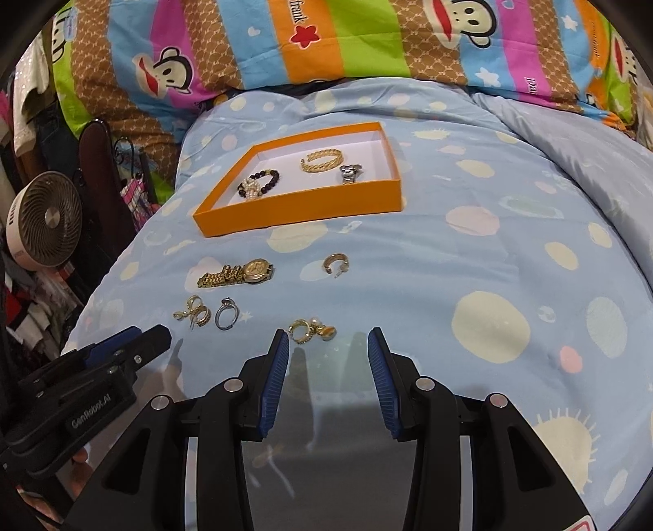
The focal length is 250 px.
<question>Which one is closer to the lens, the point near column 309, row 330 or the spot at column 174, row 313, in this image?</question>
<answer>the point near column 309, row 330</answer>
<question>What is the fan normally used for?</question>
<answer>Blowing air to keep cool</answer>
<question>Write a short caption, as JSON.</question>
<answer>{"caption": "Jewellery laid out beside an open box, with black gripper jaws in front"}</answer>
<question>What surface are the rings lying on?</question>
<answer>A light blue patterned bedsheet</answer>
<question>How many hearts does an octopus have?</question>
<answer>An octopus has three hearts.</answer>
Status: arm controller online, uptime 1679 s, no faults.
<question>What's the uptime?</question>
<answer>The uptime is 1679 s.</answer>
